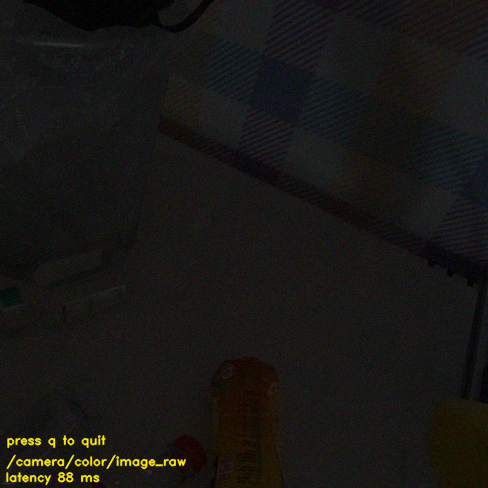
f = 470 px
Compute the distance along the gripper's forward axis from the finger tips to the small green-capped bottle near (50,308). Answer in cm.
32.0
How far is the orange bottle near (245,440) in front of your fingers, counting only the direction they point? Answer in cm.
19.3
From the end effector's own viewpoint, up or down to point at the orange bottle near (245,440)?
down
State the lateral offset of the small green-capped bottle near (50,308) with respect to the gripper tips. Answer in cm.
13.9 to the left
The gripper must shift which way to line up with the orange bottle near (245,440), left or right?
right
